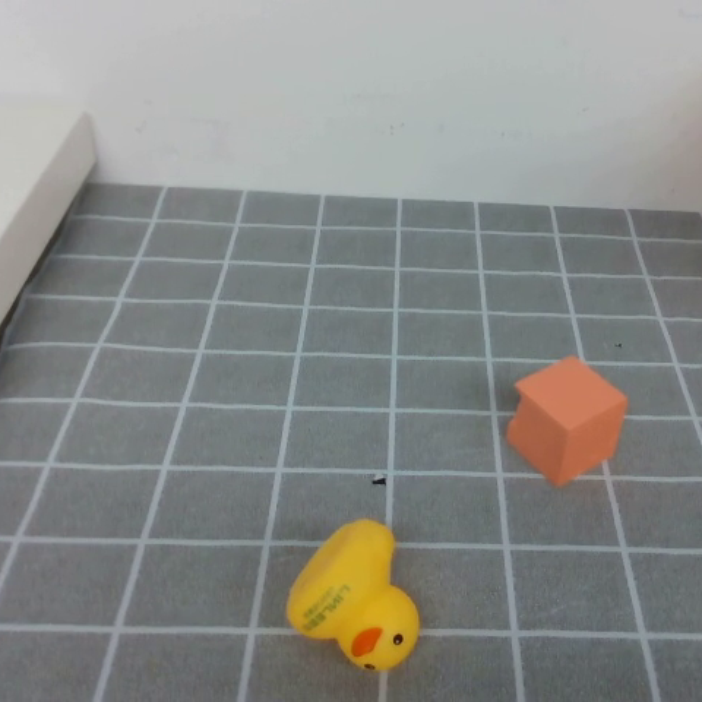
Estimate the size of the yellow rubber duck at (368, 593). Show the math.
Physical size ~ 4.5 cm
Endpoints: (309, 561), (419, 622)
Size in the image = sqrt((419 - 309)**2 + (622 - 561)**2) = 126 px
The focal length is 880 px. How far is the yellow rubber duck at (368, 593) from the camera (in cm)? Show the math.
Depth = focal length * physical size / size in the image = 880 * 4.5 / 126 = 31.4 cm
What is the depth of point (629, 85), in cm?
52.1
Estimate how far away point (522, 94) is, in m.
0.52
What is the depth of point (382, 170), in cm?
56.1
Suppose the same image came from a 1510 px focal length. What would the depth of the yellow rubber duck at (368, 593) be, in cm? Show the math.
Depth = focal length * physical size / size in the image = 1510 * 4.5 / 126 = 53.9 cm
